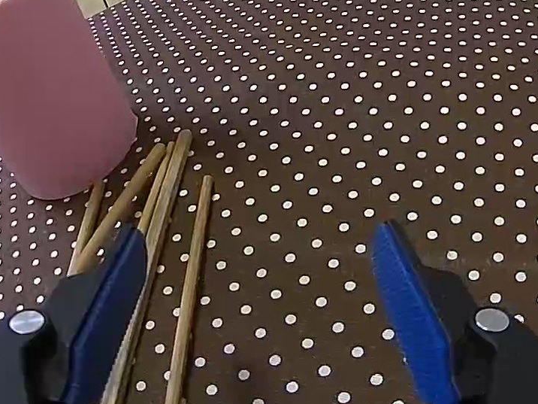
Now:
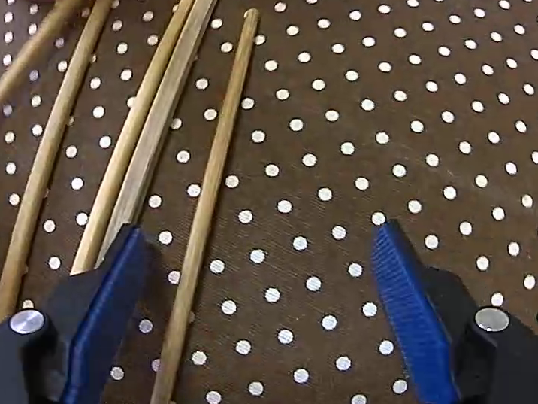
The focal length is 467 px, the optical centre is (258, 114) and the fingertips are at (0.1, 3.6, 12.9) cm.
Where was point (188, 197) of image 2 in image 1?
[173, 317]
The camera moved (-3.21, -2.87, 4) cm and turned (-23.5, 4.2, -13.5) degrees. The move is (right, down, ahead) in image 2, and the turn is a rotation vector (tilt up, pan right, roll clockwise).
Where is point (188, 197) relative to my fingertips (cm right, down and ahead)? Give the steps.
Match in image 1: (173, 317)
Lens distortion: too large to triangulate
Depth by eye ≈ 13.1 cm
Right of the camera = (x − centre x) × depth / focal length = (188 − 258) × 13.1 / 467 = -2.0 cm
Down from the camera = (y − centre y) × depth / focal length = (197 − 114) × 13.1 / 467 = 2.3 cm
From the fingertips = (right, down, depth) − fingertips = (-2.0, 2.3, 13.1) − (0.1, 3.6, 12.9) = (-2.1, -1.3, 0.2) cm
Between the fingers? maybe
